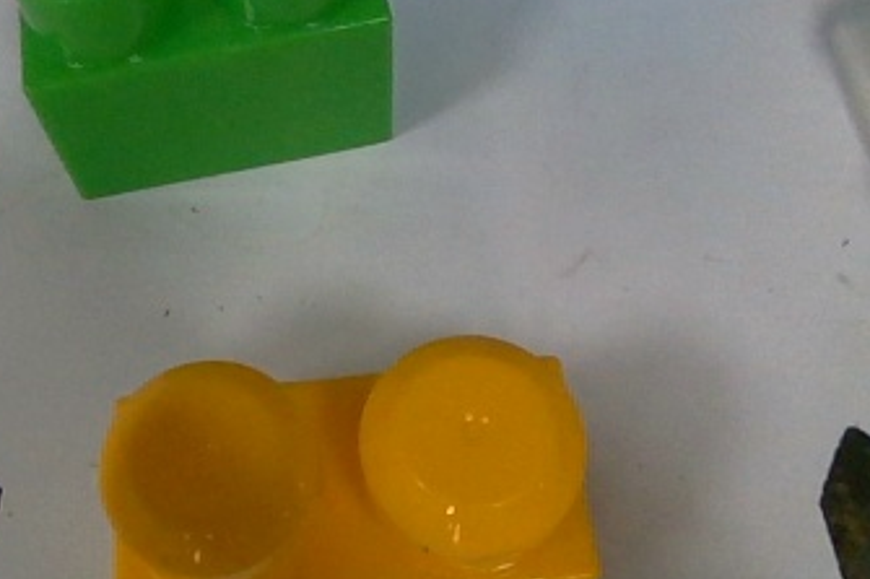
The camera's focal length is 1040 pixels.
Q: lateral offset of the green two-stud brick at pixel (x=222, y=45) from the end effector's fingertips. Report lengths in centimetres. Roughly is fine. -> Left: 2 cm.
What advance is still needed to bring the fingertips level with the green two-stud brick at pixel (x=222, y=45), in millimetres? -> 87 mm.
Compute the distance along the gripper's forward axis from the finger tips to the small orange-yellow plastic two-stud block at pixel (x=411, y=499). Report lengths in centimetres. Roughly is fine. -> 1 cm.
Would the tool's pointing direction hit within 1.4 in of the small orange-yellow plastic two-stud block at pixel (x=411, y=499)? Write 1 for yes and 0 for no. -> 1
